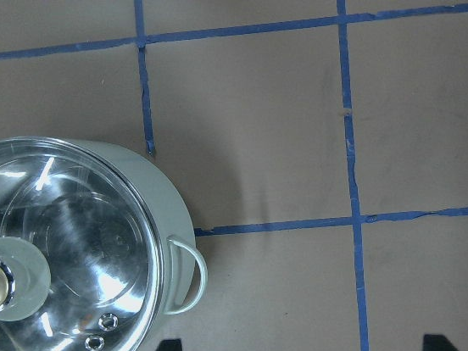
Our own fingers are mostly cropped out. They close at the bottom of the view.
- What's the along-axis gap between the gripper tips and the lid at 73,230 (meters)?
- About 0.298 m.
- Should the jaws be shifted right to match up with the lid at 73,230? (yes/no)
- No.
